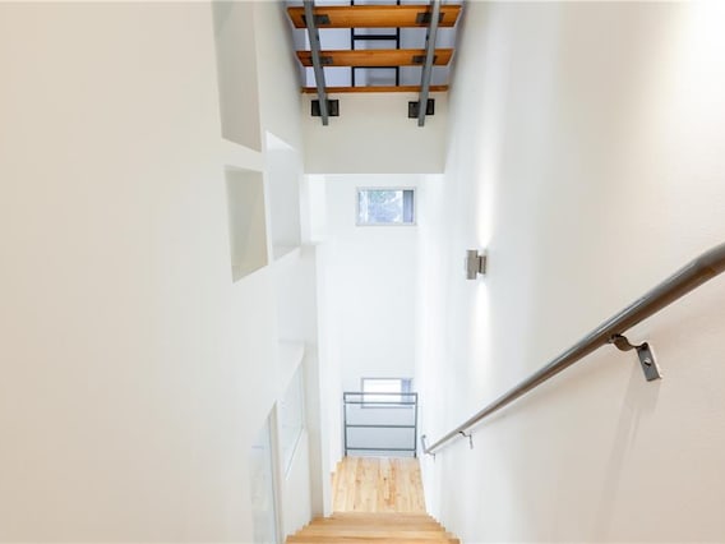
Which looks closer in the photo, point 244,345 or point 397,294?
point 244,345

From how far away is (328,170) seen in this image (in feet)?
12.0

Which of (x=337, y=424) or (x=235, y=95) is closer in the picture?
(x=235, y=95)

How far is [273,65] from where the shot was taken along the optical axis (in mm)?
2552

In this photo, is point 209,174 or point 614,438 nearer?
point 614,438

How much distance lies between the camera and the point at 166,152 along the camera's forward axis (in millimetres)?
1243

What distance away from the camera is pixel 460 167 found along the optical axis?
2.93 meters

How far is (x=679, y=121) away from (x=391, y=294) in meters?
6.23

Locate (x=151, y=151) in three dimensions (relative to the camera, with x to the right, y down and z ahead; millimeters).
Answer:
(-560, -320, 1162)

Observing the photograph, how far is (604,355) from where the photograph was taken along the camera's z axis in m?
1.08

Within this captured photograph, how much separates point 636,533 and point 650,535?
0.05 m

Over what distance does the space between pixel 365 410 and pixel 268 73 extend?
5993 millimetres

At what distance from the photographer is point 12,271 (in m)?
0.74

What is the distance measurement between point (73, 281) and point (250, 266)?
155 centimetres

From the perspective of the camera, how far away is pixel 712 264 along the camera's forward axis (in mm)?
621

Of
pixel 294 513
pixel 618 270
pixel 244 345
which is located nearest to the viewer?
pixel 618 270

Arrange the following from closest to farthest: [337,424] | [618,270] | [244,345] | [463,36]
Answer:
[618,270] → [244,345] → [463,36] → [337,424]

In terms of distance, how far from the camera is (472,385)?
2.60 meters

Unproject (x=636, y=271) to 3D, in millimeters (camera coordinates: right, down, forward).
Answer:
(602, -1, 932)

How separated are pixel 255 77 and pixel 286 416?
2560 mm

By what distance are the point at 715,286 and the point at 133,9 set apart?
4.54 ft

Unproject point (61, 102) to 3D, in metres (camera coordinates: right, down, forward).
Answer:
(-0.57, -0.32, 0.84)

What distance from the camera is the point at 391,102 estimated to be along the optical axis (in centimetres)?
355
